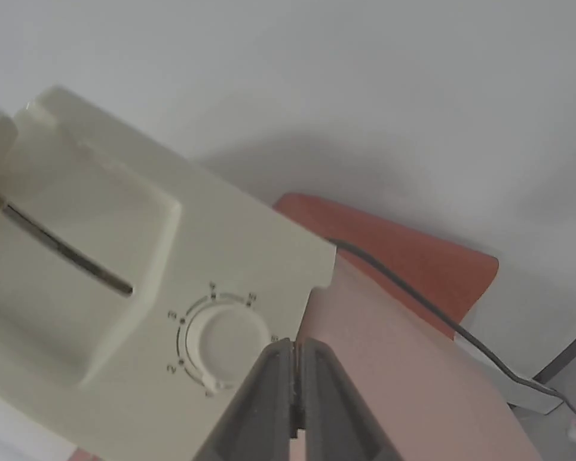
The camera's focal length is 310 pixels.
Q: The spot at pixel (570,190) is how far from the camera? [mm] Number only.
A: 296
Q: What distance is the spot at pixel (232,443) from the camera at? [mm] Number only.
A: 59
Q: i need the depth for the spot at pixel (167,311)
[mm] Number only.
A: 106
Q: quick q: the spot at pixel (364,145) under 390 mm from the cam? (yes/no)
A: Yes.
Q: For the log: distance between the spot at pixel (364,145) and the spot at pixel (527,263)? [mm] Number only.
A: 291
